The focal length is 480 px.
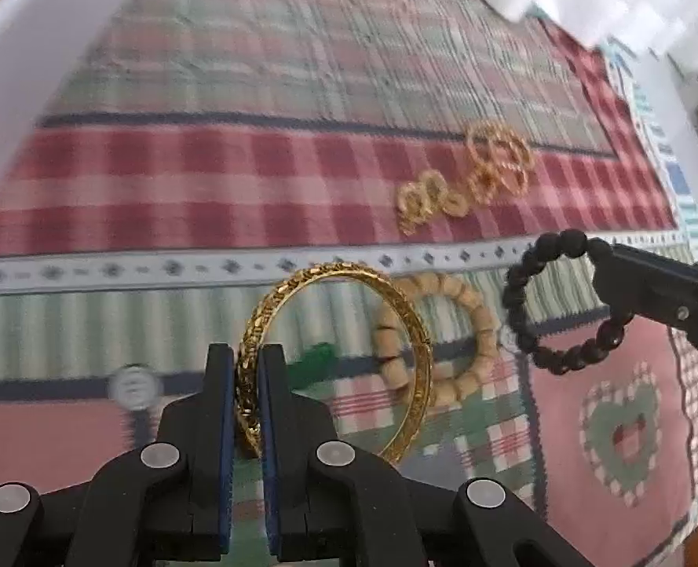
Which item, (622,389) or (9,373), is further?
(622,389)

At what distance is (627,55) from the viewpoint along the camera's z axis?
654 mm

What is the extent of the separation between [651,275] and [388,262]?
174 mm

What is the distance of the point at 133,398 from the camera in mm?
216

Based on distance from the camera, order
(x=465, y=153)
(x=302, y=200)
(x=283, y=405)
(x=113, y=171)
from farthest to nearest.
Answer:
1. (x=465, y=153)
2. (x=302, y=200)
3. (x=113, y=171)
4. (x=283, y=405)

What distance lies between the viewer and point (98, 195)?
24.0 cm

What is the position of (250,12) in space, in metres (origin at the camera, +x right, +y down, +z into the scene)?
(-0.070, -0.215, 0.337)

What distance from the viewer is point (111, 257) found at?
0.233 m

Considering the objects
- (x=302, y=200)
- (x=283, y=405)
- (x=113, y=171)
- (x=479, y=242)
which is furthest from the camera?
(x=479, y=242)

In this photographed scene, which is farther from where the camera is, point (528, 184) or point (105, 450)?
point (528, 184)

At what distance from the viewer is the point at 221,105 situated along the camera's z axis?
0.962ft

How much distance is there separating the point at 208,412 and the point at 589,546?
13.69 inches

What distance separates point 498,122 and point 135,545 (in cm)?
42.3

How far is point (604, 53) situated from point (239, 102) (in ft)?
1.837

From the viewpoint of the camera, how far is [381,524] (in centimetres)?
6.9

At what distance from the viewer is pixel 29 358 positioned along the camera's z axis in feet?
0.651

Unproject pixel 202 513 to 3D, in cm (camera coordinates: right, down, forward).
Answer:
(-2.2, 3.9, 7.1)

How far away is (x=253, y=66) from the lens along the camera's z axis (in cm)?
31.6

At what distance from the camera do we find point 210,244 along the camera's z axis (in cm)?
25.9

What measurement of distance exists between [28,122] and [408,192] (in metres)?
0.247

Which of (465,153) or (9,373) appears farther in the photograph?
(465,153)

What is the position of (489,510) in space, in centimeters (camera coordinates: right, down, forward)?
(2.5, 3.8, 7.3)

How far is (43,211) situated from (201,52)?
163 mm
